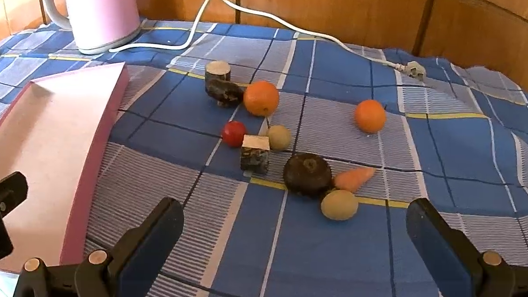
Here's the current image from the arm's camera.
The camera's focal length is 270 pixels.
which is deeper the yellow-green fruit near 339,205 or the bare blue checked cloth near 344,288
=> yellow-green fruit
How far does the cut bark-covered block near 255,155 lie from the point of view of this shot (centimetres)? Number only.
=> 23.0
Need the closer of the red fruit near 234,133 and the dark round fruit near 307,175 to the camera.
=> dark round fruit
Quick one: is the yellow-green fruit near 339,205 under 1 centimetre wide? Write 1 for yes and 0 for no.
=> 0
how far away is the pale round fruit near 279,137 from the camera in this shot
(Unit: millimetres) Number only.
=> 265
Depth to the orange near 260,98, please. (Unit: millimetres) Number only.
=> 296
